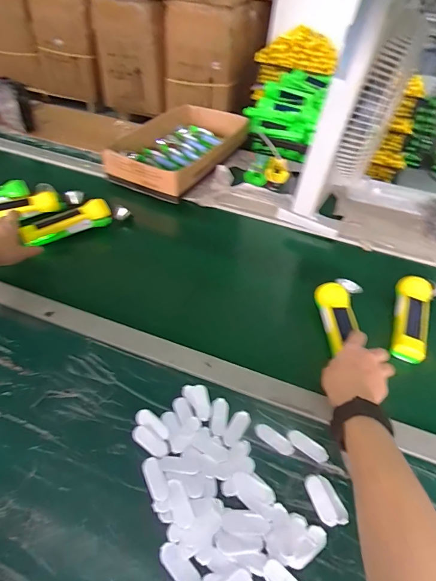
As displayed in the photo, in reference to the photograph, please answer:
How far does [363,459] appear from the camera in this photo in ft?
1.09

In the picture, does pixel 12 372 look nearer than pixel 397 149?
Yes

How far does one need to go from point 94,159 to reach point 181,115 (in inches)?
11.40

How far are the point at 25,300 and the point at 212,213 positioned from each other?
0.44 meters

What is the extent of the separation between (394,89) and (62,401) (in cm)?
72.0

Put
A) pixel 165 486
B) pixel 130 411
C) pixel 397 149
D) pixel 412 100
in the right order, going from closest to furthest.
pixel 165 486, pixel 130 411, pixel 412 100, pixel 397 149

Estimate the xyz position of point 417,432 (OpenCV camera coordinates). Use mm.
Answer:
(269, 191, 473)

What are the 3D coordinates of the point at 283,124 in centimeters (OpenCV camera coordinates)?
(20.3, -51.5, 108.4)

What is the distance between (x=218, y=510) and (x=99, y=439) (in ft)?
0.54

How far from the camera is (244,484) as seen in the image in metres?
0.40

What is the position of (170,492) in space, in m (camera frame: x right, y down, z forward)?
(-0.052, 0.225, 0.390)

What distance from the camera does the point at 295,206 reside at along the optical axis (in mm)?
751

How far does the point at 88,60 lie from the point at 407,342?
271.5cm

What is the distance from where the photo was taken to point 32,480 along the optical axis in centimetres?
39.4

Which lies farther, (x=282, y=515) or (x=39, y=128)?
(x=39, y=128)

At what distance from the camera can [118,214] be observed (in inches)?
29.28

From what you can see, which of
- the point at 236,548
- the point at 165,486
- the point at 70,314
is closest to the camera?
the point at 236,548

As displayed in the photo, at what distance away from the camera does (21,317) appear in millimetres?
545

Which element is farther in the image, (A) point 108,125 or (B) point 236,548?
(A) point 108,125

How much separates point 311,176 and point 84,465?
24.63 inches

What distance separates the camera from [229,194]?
2.807 feet

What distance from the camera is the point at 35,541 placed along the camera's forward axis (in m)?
0.36

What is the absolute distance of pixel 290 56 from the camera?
2.20m
